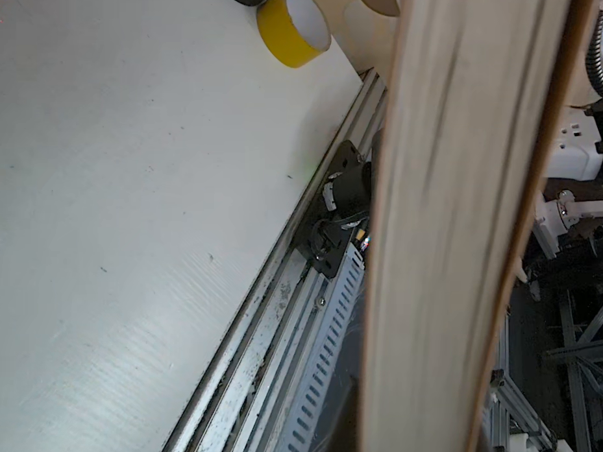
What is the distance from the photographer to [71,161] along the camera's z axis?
0.37 meters

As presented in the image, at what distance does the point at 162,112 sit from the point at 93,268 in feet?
0.48

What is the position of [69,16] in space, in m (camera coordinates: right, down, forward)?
(-0.184, -0.164, 0.394)

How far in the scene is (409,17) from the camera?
0.04m

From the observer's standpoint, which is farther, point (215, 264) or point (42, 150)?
point (215, 264)

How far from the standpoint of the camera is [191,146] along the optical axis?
0.45 m

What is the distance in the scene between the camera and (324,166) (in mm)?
585

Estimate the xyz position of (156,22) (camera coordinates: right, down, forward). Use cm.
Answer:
(-13.8, -19.1, 45.3)

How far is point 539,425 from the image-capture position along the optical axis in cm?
80.9

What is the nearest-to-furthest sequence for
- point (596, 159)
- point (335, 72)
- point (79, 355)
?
point (79, 355)
point (596, 159)
point (335, 72)

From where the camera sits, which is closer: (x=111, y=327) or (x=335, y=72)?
(x=111, y=327)

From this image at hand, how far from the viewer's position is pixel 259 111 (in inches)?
20.64

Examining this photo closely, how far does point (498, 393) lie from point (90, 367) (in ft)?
2.18

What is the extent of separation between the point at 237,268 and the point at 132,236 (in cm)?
10.0

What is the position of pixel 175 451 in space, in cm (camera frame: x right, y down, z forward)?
(-8.3, 14.9, 37.1)

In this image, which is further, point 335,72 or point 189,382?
point 335,72

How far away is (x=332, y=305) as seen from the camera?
522 mm

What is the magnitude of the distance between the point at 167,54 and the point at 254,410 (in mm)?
321

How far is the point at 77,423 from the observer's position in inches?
13.27

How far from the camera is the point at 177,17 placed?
1.551ft

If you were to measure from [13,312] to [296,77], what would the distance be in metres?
0.39

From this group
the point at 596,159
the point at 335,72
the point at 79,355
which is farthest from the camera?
the point at 335,72

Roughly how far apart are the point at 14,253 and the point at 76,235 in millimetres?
36
